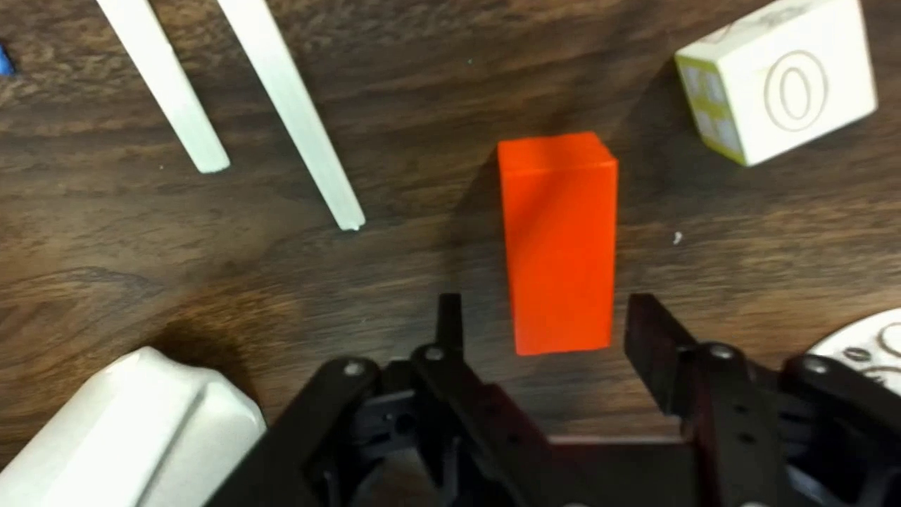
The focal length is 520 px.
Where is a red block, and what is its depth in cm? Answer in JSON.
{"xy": [564, 253], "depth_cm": 13.6}
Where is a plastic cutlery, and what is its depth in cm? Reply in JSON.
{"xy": [300, 119], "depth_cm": 15.2}
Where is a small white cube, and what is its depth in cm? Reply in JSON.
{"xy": [796, 92], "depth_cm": 12.0}
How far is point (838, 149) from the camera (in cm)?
15.4
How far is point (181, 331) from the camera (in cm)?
19.4
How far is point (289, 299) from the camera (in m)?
0.19
